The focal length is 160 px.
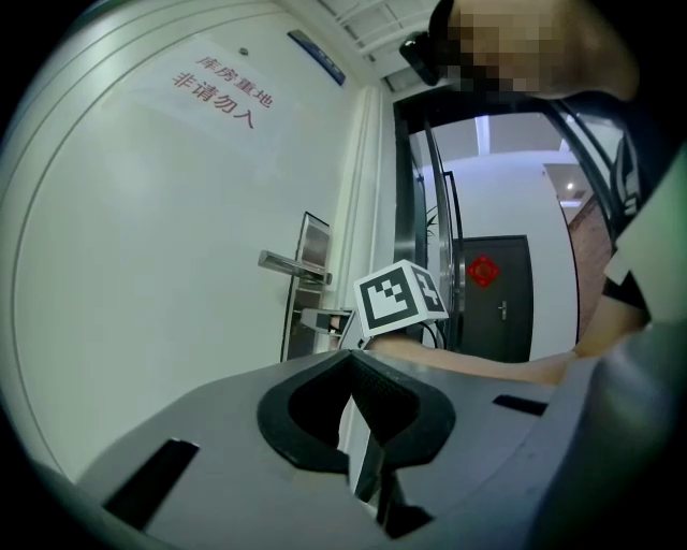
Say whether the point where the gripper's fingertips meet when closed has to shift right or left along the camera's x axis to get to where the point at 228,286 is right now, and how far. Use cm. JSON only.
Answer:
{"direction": "left", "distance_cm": 17.5}

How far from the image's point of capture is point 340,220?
37.4cm

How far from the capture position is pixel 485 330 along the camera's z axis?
87.80 inches

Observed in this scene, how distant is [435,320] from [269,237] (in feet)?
0.874

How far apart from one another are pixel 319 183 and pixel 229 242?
0.240 metres

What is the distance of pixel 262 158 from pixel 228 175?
7.6 cm

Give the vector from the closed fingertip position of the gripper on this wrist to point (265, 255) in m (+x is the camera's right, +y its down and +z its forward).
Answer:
(-0.105, -0.076, 0.077)

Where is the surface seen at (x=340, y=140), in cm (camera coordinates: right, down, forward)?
(-1.2, -40.2, 40.8)

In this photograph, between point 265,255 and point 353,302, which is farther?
point 353,302

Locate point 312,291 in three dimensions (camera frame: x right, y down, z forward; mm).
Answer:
(-62, 36, 309)

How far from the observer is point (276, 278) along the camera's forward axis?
0.265 meters

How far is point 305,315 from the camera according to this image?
0.253 metres

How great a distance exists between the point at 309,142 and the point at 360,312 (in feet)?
1.291

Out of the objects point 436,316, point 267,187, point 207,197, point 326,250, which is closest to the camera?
point 436,316

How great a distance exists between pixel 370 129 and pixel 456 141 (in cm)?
451.7

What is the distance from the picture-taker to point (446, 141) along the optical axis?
9.838 ft

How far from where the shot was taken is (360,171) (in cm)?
41.5

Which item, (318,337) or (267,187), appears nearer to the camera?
(267,187)

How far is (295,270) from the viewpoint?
23.3cm

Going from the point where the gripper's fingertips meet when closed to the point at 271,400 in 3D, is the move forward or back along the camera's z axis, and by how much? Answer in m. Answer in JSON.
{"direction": "back", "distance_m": 0.059}

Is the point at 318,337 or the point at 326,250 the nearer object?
the point at 318,337

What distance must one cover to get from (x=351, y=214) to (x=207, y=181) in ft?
0.978

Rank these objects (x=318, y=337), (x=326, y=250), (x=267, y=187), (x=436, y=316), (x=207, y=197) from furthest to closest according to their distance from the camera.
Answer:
(x=326, y=250), (x=318, y=337), (x=267, y=187), (x=207, y=197), (x=436, y=316)

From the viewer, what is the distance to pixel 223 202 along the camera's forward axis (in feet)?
0.637

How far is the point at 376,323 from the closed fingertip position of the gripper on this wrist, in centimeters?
5.4

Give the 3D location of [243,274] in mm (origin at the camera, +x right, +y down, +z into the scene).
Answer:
(-153, 2, 221)

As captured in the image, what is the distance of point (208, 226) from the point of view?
180 millimetres
